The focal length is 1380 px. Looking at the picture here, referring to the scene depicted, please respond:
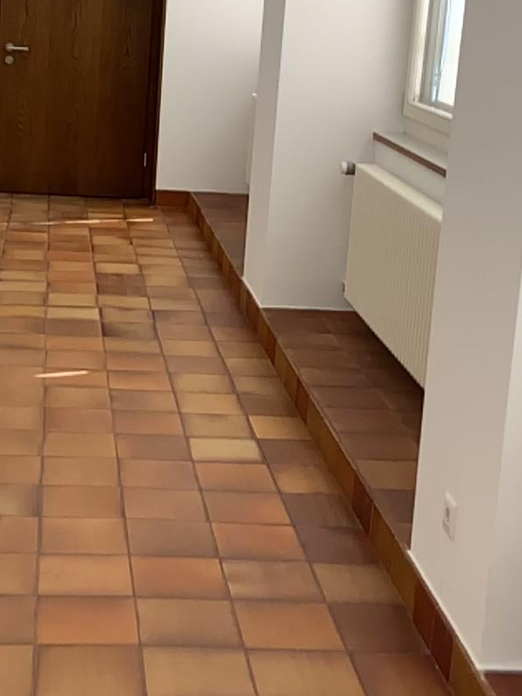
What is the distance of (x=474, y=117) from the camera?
3.27 m

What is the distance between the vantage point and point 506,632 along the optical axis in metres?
3.24

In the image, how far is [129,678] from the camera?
318 centimetres

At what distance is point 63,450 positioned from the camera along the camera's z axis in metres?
4.53

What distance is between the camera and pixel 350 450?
4664 millimetres

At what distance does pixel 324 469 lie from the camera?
14.9 feet

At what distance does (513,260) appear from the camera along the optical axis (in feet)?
9.77

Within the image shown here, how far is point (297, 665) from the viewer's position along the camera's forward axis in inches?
131

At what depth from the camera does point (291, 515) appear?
4.19m
